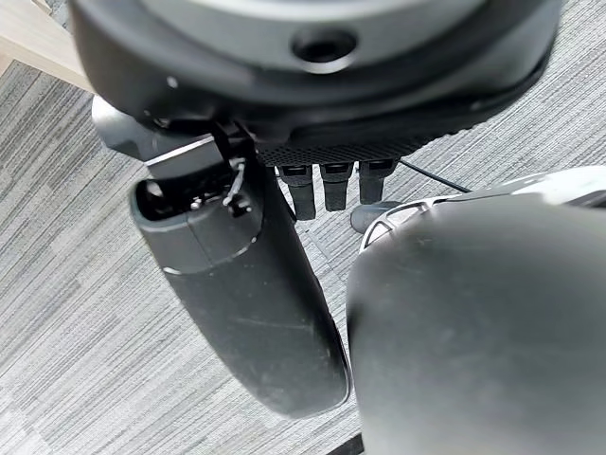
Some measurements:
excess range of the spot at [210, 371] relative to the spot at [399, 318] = 23.1 inches
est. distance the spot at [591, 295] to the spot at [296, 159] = 2.8 inches
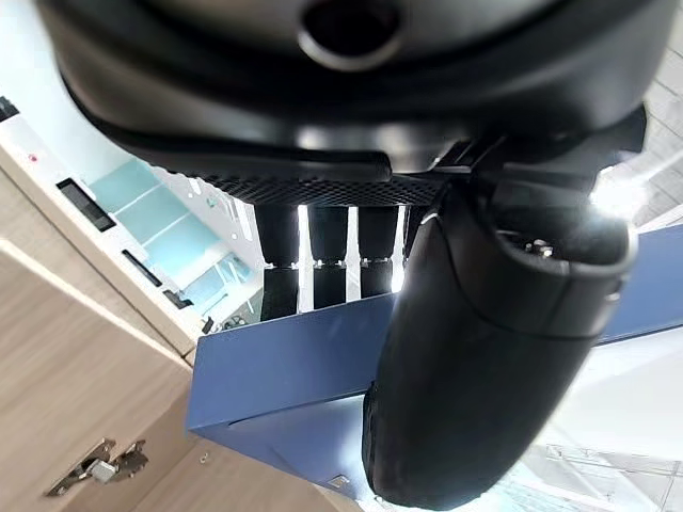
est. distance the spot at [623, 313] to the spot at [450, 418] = 3.9 inches
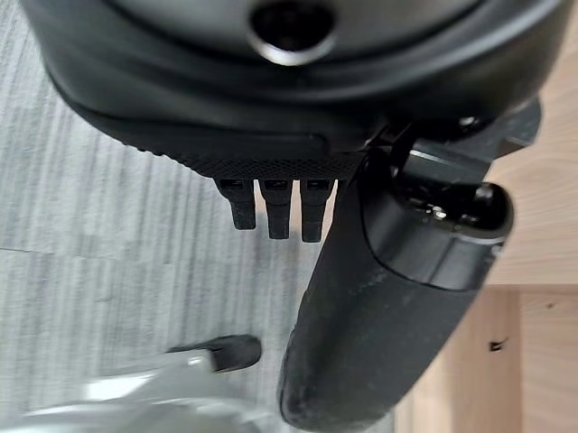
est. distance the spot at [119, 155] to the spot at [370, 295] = 24.5 inches
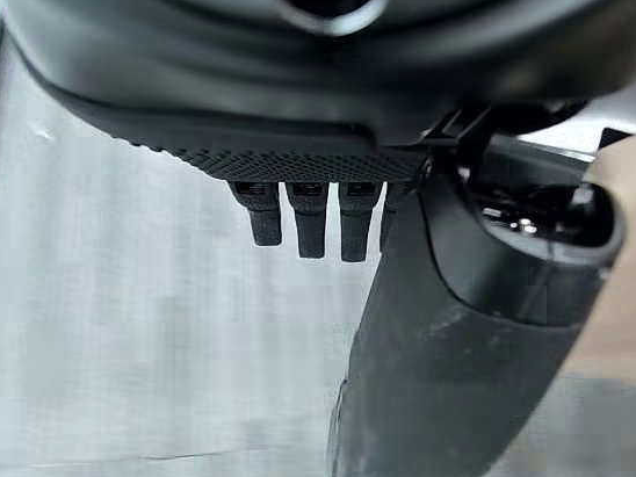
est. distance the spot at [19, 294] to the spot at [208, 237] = 12.0 inches
